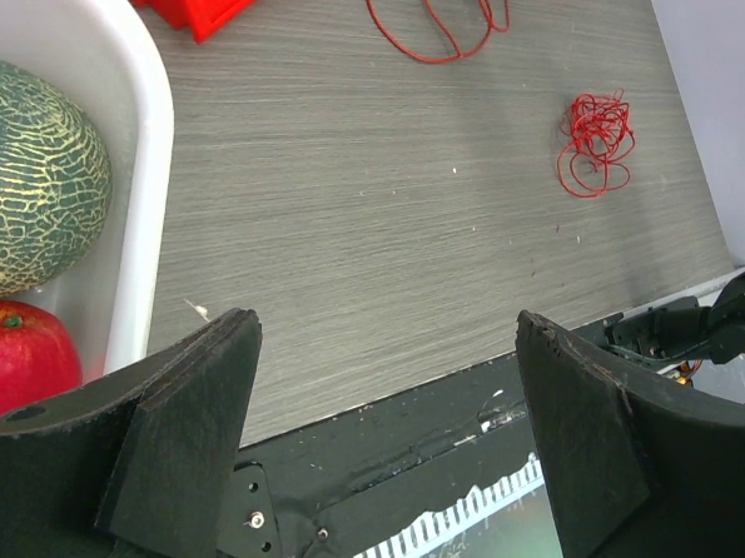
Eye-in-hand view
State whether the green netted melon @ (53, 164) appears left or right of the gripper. Left.
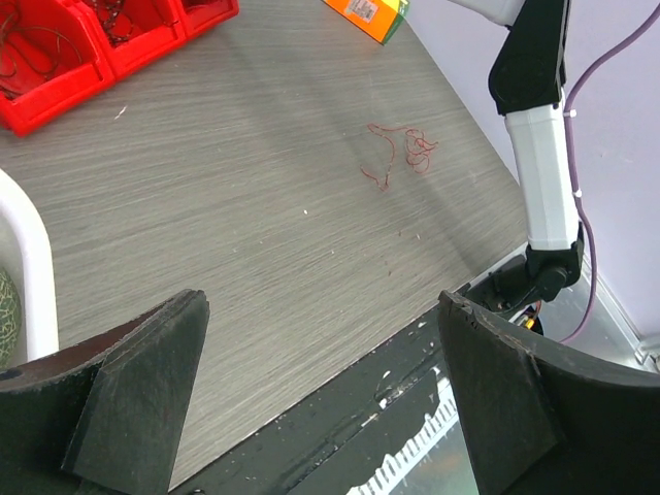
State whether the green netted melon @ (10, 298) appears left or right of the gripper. Left.
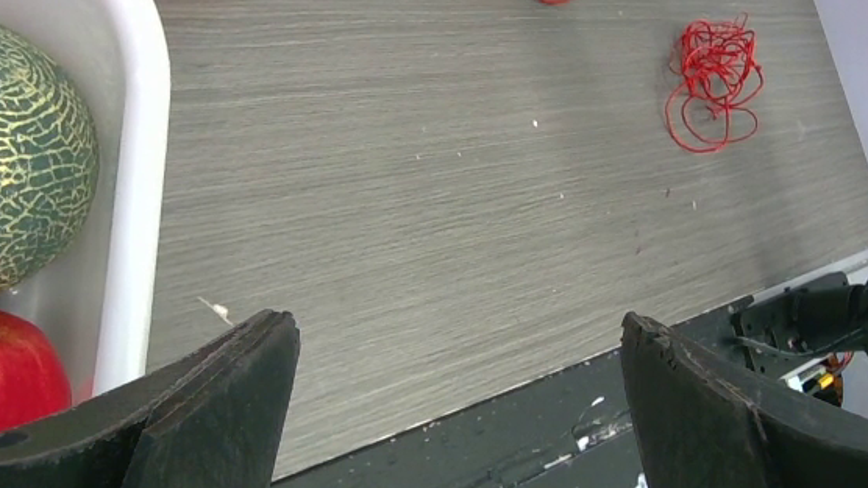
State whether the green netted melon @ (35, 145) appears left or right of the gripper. Left.
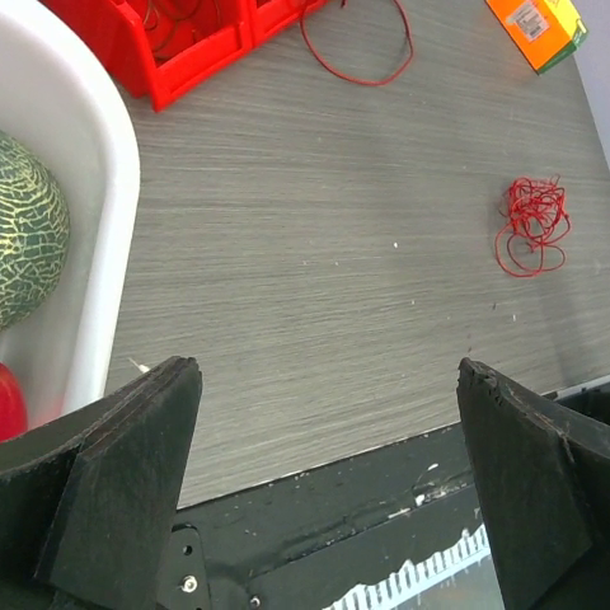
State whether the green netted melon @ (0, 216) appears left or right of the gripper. Left.
